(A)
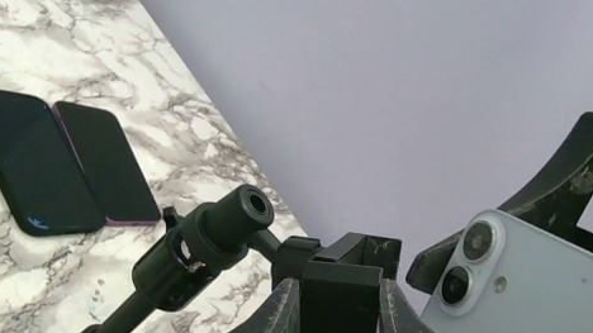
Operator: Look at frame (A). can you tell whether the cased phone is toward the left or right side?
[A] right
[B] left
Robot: A
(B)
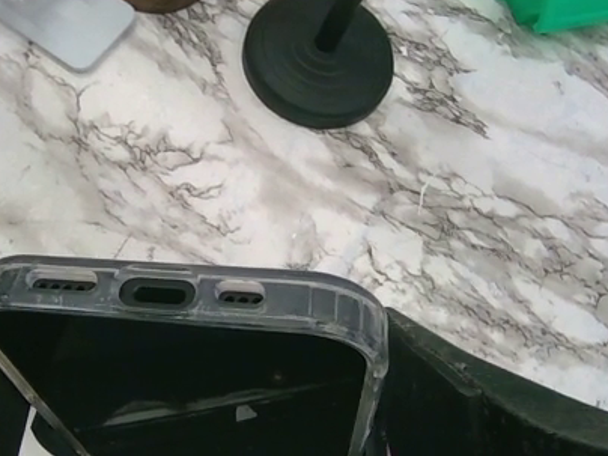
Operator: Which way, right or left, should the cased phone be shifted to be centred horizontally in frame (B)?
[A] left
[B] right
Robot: B
